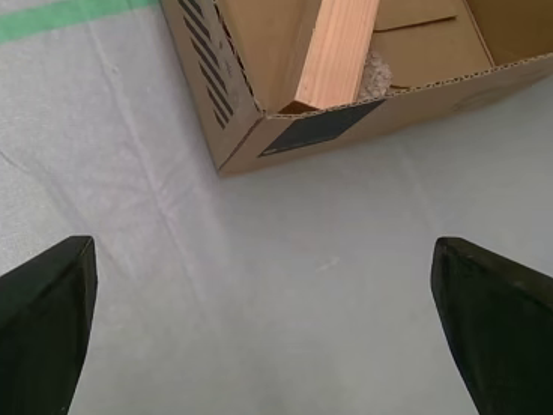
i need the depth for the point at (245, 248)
36.6 cm
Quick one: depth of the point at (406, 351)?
38.5 cm
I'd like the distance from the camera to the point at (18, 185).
33.1 cm
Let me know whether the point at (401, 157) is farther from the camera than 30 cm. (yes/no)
yes
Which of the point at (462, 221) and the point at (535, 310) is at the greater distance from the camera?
the point at (462, 221)
